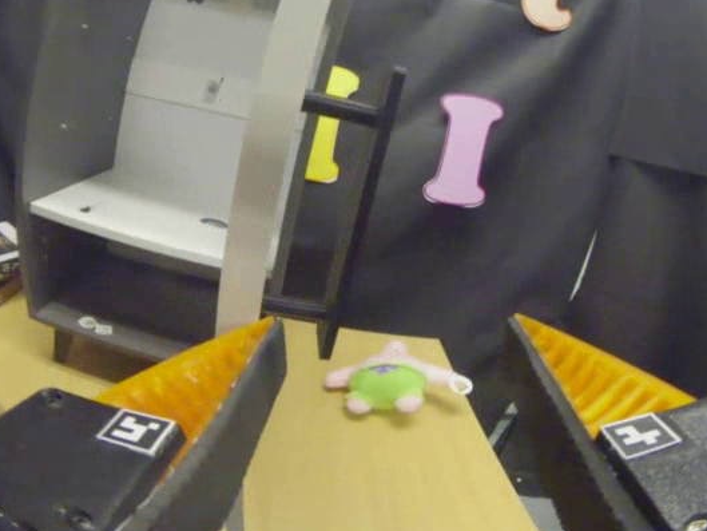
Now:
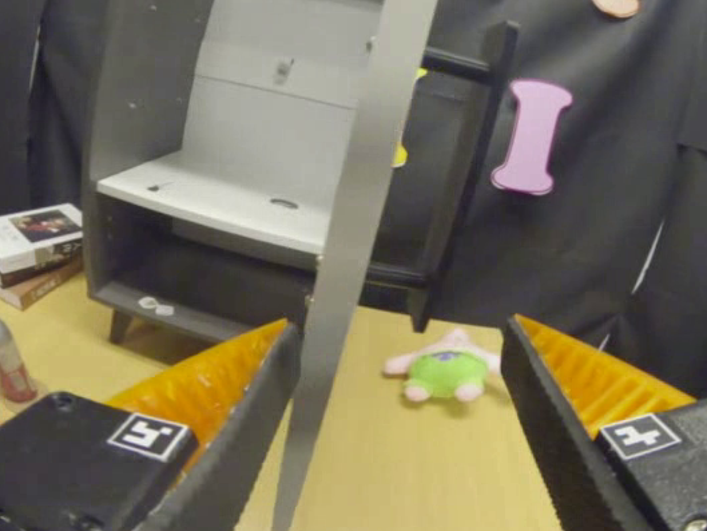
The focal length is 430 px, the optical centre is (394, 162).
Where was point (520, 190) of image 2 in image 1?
[452, 203]
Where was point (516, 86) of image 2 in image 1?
[447, 100]
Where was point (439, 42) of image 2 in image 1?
[369, 56]
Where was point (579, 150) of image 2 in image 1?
[510, 162]
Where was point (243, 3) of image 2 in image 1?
[175, 20]
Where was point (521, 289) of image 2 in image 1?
[459, 298]
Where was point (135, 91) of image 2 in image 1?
[67, 111]
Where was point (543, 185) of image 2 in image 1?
[475, 197]
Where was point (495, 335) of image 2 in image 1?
[439, 344]
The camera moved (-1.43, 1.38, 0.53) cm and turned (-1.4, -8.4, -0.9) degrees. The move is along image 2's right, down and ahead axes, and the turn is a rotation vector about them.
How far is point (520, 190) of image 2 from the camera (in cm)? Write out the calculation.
Same point in image 1: (452, 203)
Lens distortion: small
Without the rotation = (452, 203) rotated by (1.4, 8.4, 0.9) degrees = (517, 195)
Shift in y = 195 - 190 = 5 px, too small to triangulate
Depth ≈ 96.1 cm
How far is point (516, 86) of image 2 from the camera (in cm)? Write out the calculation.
Same point in image 1: (447, 100)
Lens distortion: too large to triangulate
Depth ≈ 92.0 cm
